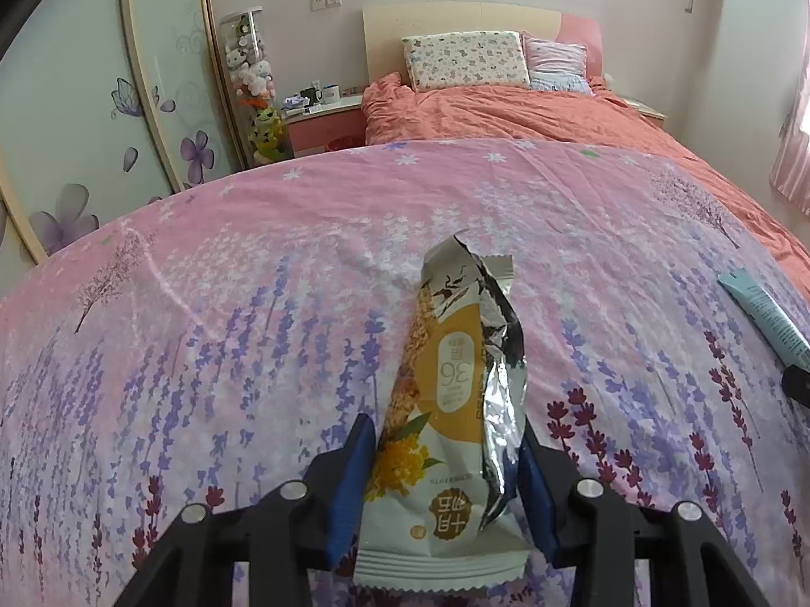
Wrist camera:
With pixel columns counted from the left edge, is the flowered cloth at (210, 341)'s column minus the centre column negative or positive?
negative
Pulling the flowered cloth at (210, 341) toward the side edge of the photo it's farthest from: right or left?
right
